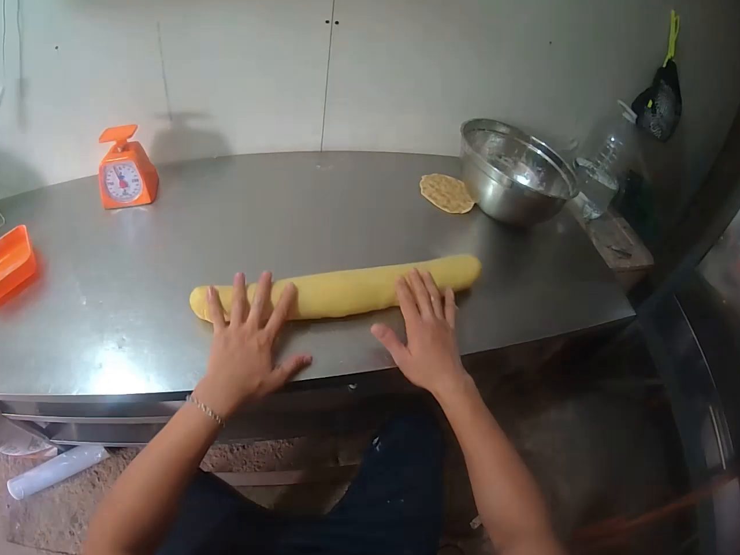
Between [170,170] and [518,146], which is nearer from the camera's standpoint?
[170,170]

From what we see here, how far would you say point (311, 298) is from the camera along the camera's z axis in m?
0.513

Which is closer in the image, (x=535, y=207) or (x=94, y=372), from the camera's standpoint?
(x=94, y=372)

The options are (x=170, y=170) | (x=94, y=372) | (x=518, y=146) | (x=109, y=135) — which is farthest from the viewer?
(x=518, y=146)

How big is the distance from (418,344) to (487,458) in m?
0.192

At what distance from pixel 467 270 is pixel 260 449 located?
0.901m

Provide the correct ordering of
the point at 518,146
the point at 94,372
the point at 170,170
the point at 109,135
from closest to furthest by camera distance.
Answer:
the point at 94,372 < the point at 109,135 < the point at 170,170 < the point at 518,146

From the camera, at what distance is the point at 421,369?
1.610 ft

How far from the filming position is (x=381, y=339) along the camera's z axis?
50.3 centimetres

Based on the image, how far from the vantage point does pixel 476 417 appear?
44.5cm

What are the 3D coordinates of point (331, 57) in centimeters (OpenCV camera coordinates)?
(-6.6, -48.9, 67.9)

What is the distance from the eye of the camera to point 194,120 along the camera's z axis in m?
0.660

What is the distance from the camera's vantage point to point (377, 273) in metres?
0.560

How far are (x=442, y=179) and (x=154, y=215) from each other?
26.85 inches

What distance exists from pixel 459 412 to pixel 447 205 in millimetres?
504

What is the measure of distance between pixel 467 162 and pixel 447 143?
136 mm

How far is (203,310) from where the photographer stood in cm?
47.3

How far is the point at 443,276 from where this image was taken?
58.6 centimetres

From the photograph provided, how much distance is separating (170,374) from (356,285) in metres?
0.309

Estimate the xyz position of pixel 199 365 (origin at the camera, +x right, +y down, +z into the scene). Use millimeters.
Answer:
(-244, 128, 461)

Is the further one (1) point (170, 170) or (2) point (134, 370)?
(1) point (170, 170)

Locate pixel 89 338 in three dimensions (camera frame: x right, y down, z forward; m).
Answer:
(-0.435, 0.092, 0.422)

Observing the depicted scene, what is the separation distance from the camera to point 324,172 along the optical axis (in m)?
0.798
